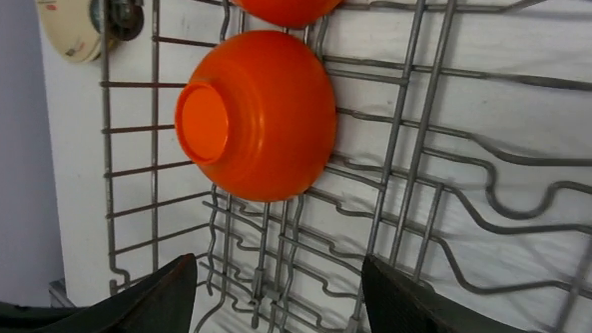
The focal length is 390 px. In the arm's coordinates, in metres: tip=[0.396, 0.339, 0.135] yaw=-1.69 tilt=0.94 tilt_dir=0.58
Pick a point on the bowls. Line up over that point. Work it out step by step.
Bowls: at (264, 112)
Going straight down, the gripper lands at: (399, 206)
Gap right in the picture ≈ -0.061 m
Gap up in the picture ≈ 0.053 m
Picture right, in the arm's axes = (cos(yaw), sin(yaw)) = (cos(-1.69), sin(-1.69)) = (-0.119, -0.993)
Picture up, in the arm's axes = (-sin(yaw), cos(yaw)) = (0.993, -0.119)
Move = gap right · picture right + gap up · picture up = -0.061 · (-0.119, -0.993) + 0.053 · (0.993, -0.119) = (0.060, 0.054) m
New position = tip + move = (0.396, 0.339) + (0.060, 0.054) = (0.456, 0.393) m
Length of the move = √(0.060² + 0.054²) = 0.081 m
Lined up before the move (within 0.02 m)? 0.081 ≥ 0.02, so no
